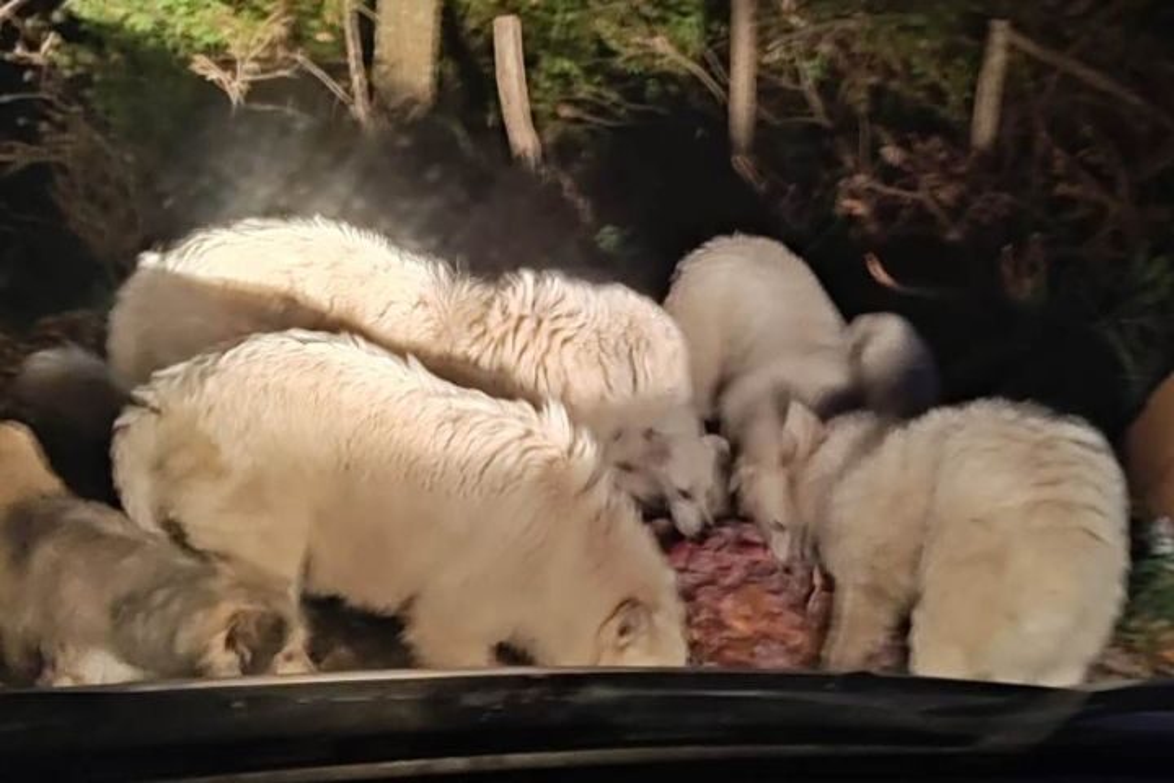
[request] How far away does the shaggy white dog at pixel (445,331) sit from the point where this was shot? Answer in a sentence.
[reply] It's about 425cm away.
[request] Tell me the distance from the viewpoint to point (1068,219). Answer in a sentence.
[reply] I'd estimate 431cm.
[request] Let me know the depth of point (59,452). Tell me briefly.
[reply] 412cm.
